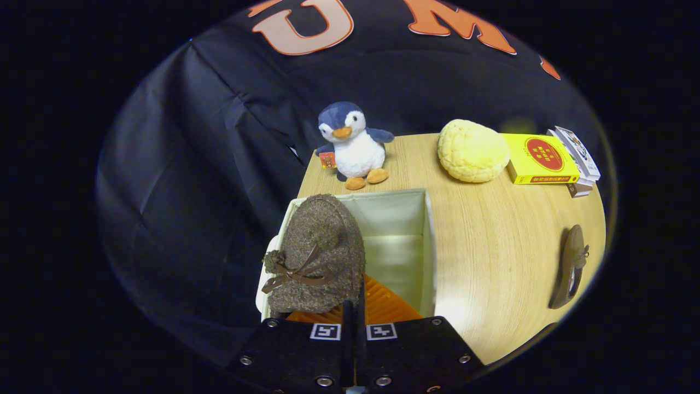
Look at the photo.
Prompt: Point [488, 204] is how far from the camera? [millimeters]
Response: 315 mm.

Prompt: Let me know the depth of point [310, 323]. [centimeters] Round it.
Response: 6 cm.

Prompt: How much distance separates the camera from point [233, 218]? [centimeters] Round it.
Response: 56 cm.

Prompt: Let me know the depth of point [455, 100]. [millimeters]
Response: 397 mm.

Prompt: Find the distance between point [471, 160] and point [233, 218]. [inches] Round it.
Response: 29 in.

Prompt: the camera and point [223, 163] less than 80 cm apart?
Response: Yes.

